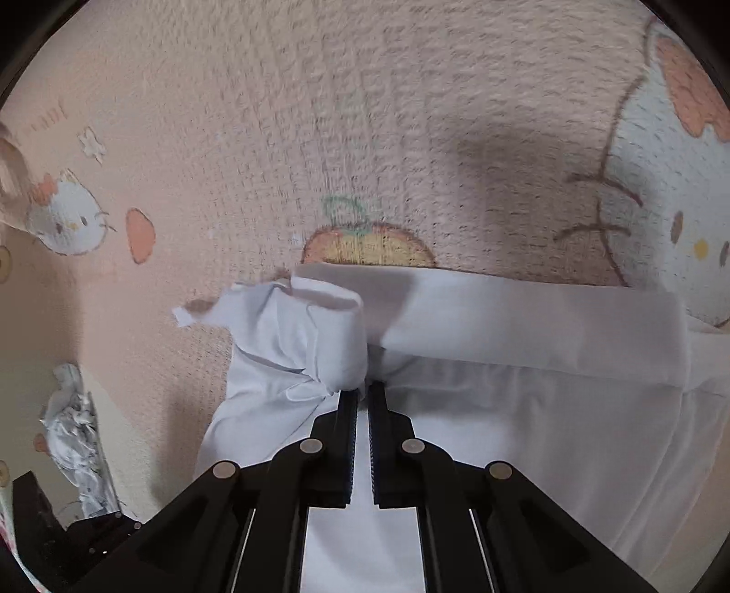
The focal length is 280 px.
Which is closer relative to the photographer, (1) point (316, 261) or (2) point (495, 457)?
(2) point (495, 457)

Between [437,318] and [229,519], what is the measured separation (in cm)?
9.5

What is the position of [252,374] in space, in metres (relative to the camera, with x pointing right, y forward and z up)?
(-0.053, 0.123, -0.030)

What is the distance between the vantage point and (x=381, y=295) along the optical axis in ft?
0.364

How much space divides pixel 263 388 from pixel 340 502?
0.074m

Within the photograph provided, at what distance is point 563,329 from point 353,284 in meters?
0.088

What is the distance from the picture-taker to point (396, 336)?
107 millimetres

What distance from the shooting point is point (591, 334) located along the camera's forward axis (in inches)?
3.23

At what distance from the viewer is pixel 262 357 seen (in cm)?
12.2

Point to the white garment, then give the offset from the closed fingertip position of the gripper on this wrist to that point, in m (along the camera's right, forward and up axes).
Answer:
(524, 410), offset (0.061, -0.038, -0.002)

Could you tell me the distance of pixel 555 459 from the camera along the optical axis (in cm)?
8.3

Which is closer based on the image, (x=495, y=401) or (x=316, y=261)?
(x=495, y=401)

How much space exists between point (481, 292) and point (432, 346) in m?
0.028

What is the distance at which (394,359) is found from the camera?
10.8cm

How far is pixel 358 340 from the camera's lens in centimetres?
10.0

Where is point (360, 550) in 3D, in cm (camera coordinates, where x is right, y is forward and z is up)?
(-0.2, 11.4, -13.4)

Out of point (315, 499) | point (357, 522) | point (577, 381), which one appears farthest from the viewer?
point (357, 522)

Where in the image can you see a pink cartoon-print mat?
[274, 113]

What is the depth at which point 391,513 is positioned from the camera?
0.361 ft
